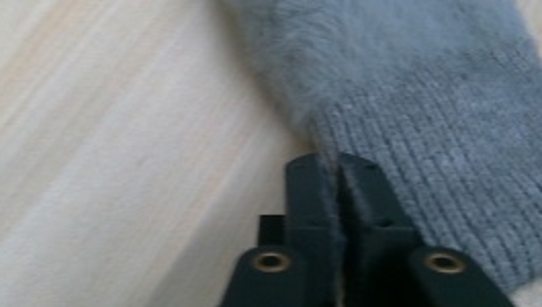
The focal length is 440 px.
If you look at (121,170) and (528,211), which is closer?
(528,211)

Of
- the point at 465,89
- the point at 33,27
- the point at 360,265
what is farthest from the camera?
the point at 33,27

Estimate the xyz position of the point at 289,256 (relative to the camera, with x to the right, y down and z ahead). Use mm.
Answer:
(3, 17, 72)

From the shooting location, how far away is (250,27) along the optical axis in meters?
0.124

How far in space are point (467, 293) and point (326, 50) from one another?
0.069m

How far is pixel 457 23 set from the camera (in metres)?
0.135

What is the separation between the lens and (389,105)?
0.363 feet

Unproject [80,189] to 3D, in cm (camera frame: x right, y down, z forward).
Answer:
(-5.3, 1.0, 12.5)

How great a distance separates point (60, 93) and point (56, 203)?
0.034 meters

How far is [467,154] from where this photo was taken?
10.5 cm

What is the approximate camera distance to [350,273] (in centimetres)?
8.2

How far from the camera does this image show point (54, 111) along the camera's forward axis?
133mm

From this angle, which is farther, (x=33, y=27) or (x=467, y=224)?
(x=33, y=27)

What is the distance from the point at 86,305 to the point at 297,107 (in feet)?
0.243

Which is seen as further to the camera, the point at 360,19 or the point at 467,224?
the point at 360,19

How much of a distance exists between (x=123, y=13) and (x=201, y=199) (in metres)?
0.069

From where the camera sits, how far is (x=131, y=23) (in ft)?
0.484

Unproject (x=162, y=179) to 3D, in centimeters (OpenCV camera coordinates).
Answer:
(-3.1, 0.7, 12.9)

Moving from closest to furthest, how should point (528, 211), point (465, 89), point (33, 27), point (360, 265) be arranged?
point (360, 265) < point (528, 211) < point (465, 89) < point (33, 27)

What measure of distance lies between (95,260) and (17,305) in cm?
2.1

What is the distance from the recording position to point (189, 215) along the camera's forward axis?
0.415 feet

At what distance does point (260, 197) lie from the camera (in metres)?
0.131
